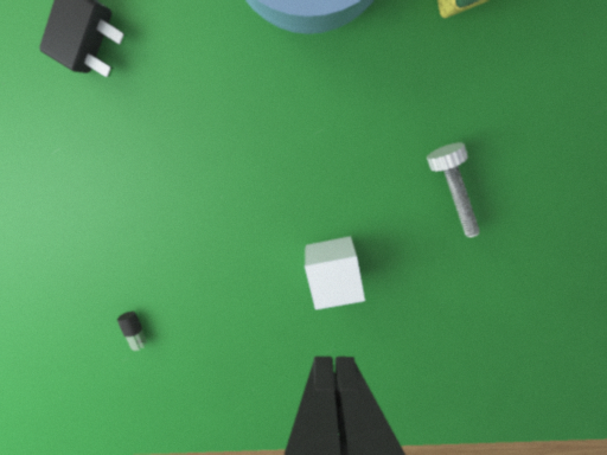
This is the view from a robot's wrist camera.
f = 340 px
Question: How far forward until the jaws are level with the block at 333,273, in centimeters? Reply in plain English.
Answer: Ignoring sideways offset, the block at 333,273 is ahead of the fingertips along the gripper's axis by 10.7 centimeters.

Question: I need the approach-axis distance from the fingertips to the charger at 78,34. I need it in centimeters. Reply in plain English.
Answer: Counting only the direction the gripper points, the charger at 78,34 is ahead of the jaw tips by 12.8 centimeters.

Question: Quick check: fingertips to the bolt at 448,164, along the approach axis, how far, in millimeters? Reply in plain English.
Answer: The approach-axis offset between the TCP and the bolt at 448,164 is 120 millimeters.

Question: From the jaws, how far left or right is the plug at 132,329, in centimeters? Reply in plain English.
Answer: The left/right gap between the gripper fingers and the plug at 132,329 measures 15.6 centimeters to the left.

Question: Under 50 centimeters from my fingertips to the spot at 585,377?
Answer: yes

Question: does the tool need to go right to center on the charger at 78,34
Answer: no

